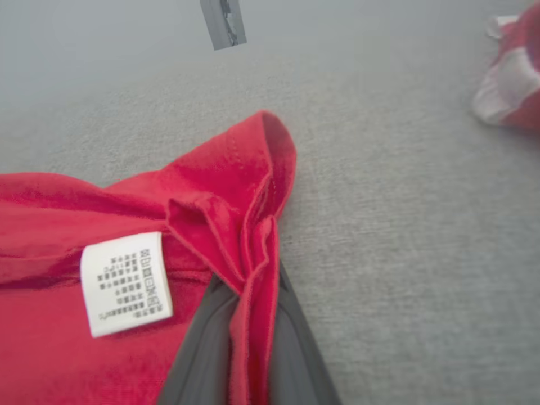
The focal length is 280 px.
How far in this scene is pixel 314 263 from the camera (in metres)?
0.099

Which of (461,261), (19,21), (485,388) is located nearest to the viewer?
(485,388)

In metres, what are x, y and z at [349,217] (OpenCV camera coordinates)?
(0.030, 0.006, 0.109)

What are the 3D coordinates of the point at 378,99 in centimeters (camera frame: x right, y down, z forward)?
(5.8, -5.5, 15.8)

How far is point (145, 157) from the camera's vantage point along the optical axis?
16.0 cm

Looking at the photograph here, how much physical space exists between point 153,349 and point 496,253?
112mm

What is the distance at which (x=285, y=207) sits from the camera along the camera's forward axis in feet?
0.384

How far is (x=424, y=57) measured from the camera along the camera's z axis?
0.601 feet

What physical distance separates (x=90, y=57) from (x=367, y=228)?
2.295 feet

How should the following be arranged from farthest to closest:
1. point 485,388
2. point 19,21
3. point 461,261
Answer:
point 19,21, point 461,261, point 485,388

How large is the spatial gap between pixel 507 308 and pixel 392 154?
7.1 cm

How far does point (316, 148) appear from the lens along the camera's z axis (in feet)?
0.454

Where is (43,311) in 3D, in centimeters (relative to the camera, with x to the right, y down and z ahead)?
(-8.5, 4.1, 9.3)

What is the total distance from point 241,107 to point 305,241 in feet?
0.357

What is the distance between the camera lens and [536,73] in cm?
10.9

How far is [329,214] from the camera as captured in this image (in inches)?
4.40

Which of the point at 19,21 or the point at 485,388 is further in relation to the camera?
the point at 19,21

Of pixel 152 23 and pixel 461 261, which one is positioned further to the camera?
pixel 152 23

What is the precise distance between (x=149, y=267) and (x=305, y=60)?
188 mm

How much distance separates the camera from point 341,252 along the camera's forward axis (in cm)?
10.0

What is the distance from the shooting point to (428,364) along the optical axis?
0.247 feet

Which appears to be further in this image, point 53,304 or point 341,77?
point 341,77
